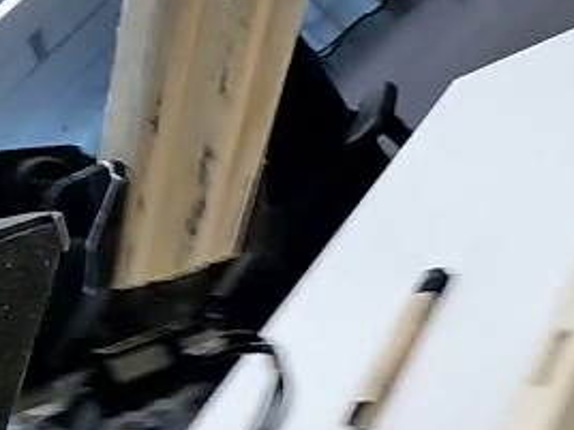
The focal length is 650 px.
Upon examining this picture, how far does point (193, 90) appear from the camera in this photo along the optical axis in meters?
0.155

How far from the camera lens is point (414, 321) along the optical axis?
46.1 cm

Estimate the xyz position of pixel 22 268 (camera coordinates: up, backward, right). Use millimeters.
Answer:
(-7, -90, -34)

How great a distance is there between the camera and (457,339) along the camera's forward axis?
420 millimetres

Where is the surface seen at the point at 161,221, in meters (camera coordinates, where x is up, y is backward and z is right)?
(-0.002, -0.170, -0.031)

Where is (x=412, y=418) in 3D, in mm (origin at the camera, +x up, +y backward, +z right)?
(-127, -404, 78)

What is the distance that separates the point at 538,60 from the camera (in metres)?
0.641

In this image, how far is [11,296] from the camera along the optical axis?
0.088 meters

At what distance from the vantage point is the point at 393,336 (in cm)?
47.3

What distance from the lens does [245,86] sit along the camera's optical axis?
0.519 feet

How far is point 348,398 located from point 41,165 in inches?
12.97

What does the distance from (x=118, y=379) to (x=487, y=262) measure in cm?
31.0

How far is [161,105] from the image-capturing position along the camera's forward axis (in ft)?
0.508

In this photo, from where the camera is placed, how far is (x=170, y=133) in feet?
0.519
